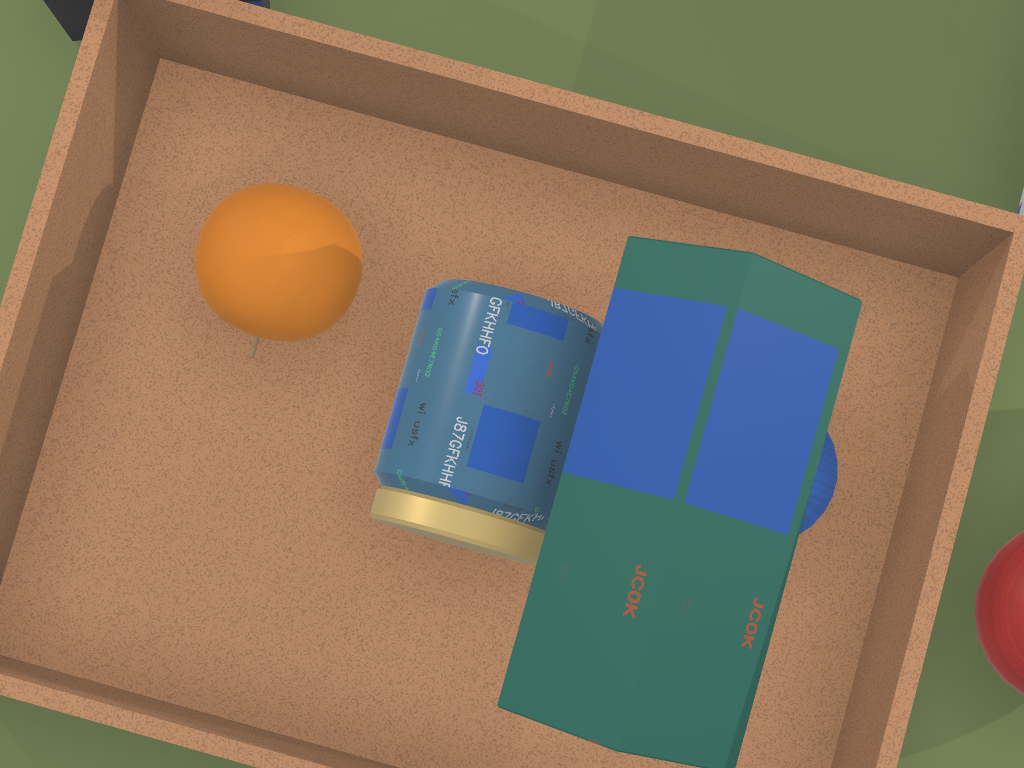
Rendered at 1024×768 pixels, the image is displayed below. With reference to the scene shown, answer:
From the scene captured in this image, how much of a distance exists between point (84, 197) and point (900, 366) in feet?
1.233

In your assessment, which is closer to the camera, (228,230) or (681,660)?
(681,660)

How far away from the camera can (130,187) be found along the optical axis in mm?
1067

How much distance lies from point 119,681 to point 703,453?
0.305 m

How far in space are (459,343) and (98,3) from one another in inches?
8.13

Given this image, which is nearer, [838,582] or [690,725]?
[690,725]

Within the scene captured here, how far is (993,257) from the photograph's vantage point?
981 mm

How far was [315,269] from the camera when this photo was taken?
39.13 inches

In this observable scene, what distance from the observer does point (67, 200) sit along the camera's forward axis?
38.27 inches

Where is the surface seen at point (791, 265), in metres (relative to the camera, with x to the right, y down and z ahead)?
(0.129, -0.055, 1.064)

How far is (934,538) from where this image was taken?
3.065 feet

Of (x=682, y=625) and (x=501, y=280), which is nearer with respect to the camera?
(x=682, y=625)

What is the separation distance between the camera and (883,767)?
92.2 cm

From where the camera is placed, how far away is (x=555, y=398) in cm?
97.8

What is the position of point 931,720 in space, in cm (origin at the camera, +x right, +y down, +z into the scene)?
(19.0, 15.2, 104.3)

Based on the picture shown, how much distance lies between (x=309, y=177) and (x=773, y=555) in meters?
0.288

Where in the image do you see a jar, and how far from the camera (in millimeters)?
(484, 418), 969 millimeters

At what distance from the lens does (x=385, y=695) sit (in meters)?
1.041
